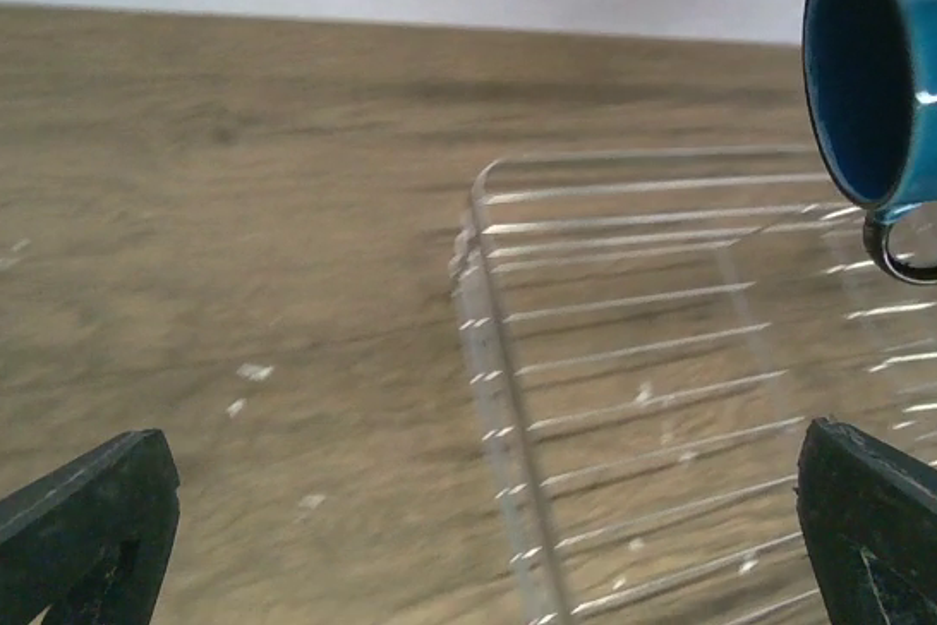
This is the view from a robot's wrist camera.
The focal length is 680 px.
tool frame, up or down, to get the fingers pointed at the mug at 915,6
For pointing at the mug at 915,6, the required vertical shift in the end effector's frame is up.

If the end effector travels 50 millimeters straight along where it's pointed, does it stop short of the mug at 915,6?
Yes.

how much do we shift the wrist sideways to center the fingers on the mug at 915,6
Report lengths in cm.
The sideways correction needed to align the end effector with the mug at 915,6 is 11.4 centimeters to the right.

